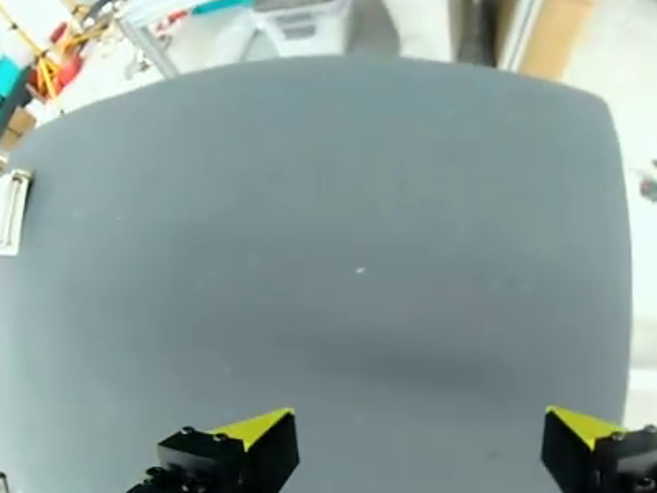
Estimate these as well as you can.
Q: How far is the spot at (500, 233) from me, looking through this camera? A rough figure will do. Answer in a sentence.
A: The camera sees the spot at (500, 233) at a depth of 25 centimeters.
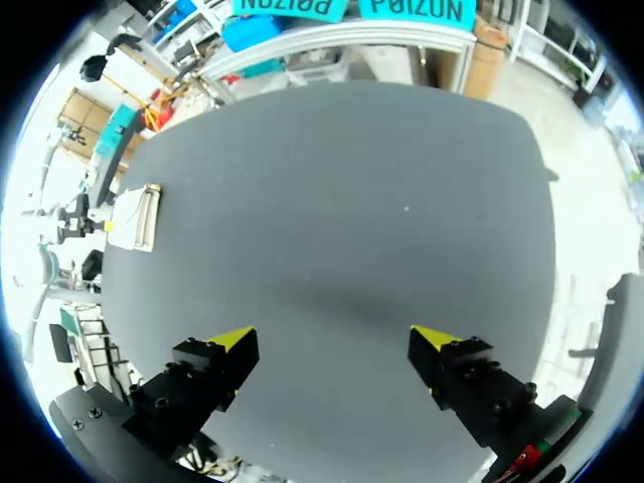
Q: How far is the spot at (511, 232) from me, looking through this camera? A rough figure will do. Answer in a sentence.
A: The camera sees the spot at (511, 232) at a depth of 19 centimeters.
